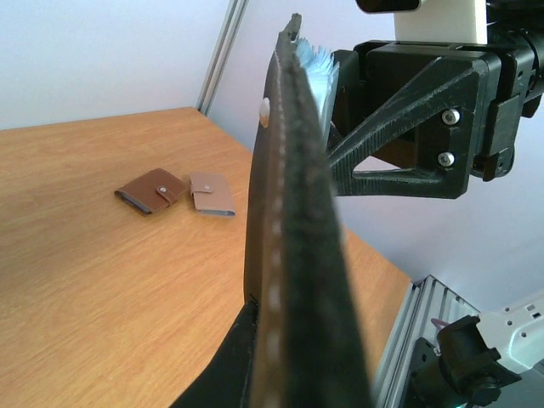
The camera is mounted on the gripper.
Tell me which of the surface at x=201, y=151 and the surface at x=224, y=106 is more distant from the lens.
surface at x=224, y=106
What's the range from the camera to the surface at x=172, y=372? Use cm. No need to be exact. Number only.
38
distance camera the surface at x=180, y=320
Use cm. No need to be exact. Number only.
43
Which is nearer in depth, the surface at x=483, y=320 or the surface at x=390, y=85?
surface at x=390, y=85
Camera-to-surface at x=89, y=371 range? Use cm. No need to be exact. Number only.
35
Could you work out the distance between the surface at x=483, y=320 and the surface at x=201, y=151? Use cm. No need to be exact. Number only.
60
